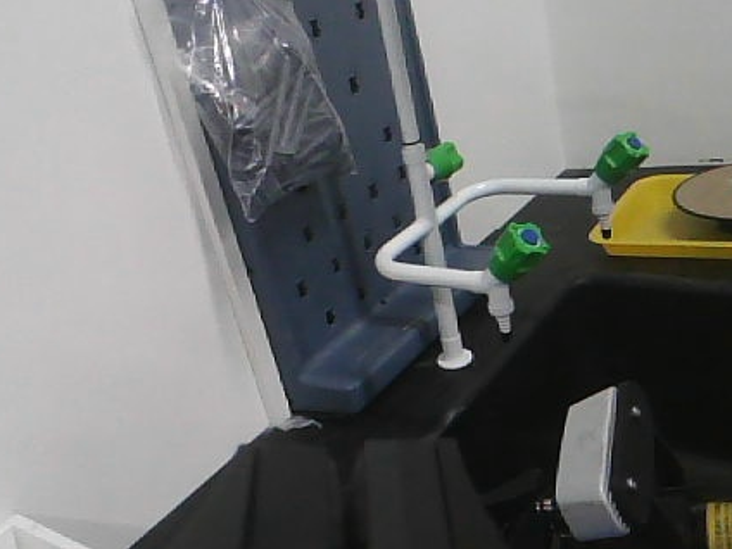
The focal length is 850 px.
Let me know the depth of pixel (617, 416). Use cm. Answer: about 38.7 cm
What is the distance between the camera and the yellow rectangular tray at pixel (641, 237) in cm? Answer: about 121.7 cm
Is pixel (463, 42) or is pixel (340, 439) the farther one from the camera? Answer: pixel (463, 42)
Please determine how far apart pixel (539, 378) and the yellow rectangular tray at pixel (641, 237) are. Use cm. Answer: about 27.7 cm
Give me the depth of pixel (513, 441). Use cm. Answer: about 104.7 cm
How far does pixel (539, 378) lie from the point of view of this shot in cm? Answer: about 109.5 cm
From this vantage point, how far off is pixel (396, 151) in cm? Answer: about 113.7 cm
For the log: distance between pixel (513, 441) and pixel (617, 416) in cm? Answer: about 67.7 cm
